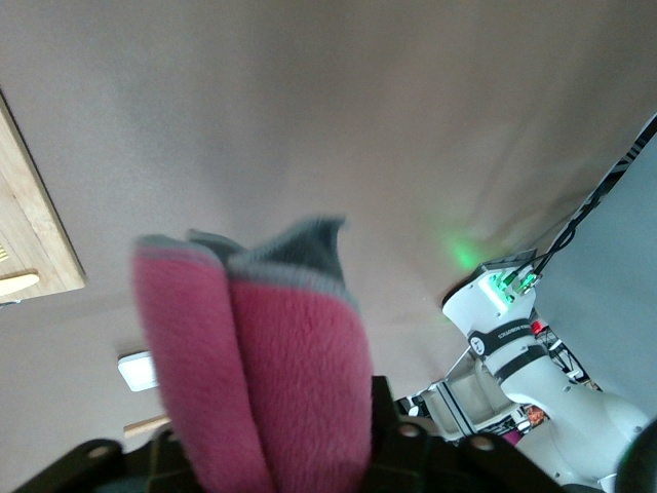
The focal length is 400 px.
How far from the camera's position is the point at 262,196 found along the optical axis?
446 mm

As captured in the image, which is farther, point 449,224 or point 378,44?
point 449,224

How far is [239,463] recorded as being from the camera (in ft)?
0.30

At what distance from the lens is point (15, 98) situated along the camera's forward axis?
0.29 metres

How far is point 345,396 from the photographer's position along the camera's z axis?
107 mm

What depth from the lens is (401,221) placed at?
1.917 feet

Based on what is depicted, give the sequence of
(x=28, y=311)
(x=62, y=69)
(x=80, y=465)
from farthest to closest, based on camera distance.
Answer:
(x=28, y=311) > (x=62, y=69) > (x=80, y=465)

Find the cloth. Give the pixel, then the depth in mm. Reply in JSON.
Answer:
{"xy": [277, 359], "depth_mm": 105}

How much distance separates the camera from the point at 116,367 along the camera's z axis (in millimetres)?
590

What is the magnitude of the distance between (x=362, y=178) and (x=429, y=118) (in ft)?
0.34

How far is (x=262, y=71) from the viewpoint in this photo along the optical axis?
341 mm

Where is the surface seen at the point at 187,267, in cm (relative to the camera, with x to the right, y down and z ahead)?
(-3.7, 0.5, 10.2)

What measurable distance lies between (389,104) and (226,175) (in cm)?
18.6

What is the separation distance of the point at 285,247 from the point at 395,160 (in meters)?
0.38

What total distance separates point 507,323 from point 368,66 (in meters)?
0.62

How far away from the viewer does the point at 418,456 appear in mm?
101

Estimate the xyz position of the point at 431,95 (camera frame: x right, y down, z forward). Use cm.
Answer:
(10.9, -16.6, 42.9)

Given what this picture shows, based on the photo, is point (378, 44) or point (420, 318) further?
point (420, 318)
